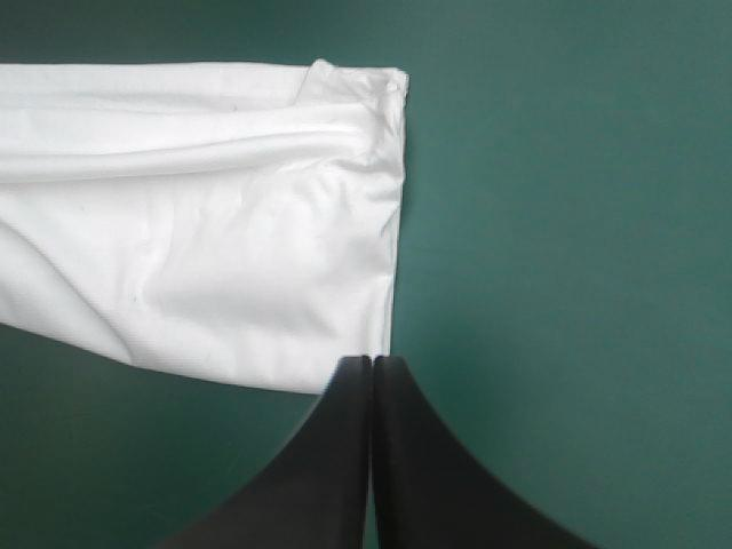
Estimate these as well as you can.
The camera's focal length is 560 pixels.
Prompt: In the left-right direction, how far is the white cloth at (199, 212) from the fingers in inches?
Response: Left by 4.2 in

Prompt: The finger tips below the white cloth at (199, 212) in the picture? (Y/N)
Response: Y

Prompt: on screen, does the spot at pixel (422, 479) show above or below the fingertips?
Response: Below

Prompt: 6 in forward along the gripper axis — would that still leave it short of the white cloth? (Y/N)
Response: Y

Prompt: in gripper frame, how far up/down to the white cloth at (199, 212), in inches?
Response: Down by 1.2 in

